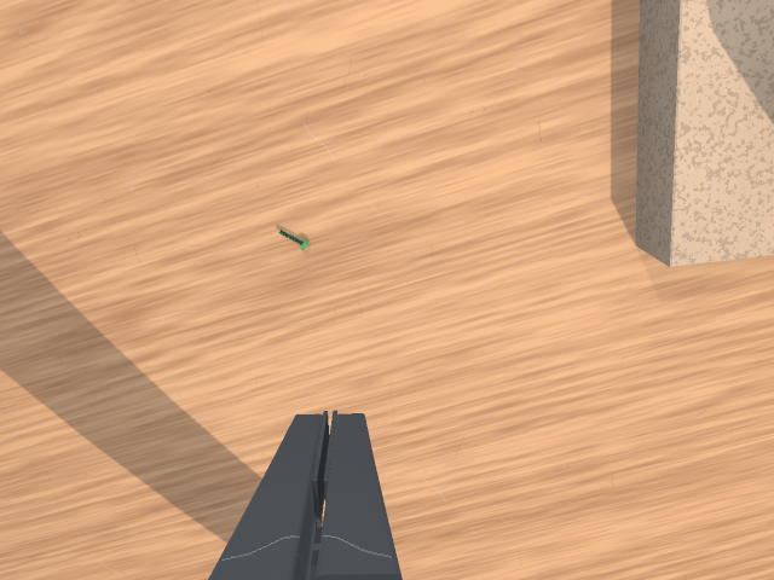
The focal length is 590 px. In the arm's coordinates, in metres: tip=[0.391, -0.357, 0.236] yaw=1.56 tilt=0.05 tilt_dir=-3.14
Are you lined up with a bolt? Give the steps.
Bolt: at (293, 238)
Spot straight below the gripper: (365, 204)
Gap right in the picture ≈ -0.044 m
Gap up in the picture ≈ -0.019 m
Picture right, in the arm's axes = (cos(yaw), sin(yaw)) = (cos(1.56), sin(1.56)) = (0.011, 1.000)
Picture up, in the arm's axes = (-sin(yaw), cos(yaw)) = (-1.000, 0.011)
Move = gap right × picture right + gap up × picture up = -0.044 × (0.011, 1.000) + (-0.019) × (-1.000, 0.011) = (0.019, -0.044) m
Goal = tip + move = (0.391, -0.357) + (0.019, -0.044) = (0.410, -0.401) m
Length of the move = √(0.019² + (-0.044)²) = 0.048 m
Lined up (within 0.02 m)? 0.048 ≥ 0.02, so no
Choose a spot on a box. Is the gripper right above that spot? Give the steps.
Box: at (705, 131)
Spot straight below the gripper: (365, 204)
Gap right in the picture ≈ 0.173 m
Gap up in the picture ≈ 0.044 m
Picture right, in the arm's axes = (cos(yaw), sin(yaw)) = (cos(1.56), sin(1.56)) = (0.011, 1.000)
Picture up, in the arm's axes = (-sin(yaw), cos(yaw)) = (-1.000, 0.011)
Move = gap right × picture right + gap up × picture up = 0.173 × (0.011, 1.000) + 0.044 × (-1.000, 0.011) = (-0.042, 0.173) m
Goal = tip + move = (0.391, -0.357) + (-0.042, 0.173) = (0.349, -0.184) m
Length of the move = √((-0.042)² + 0.173²) = 0.178 m
Lined up (within 0.02 m)? 0.178 ≥ 0.02, so no
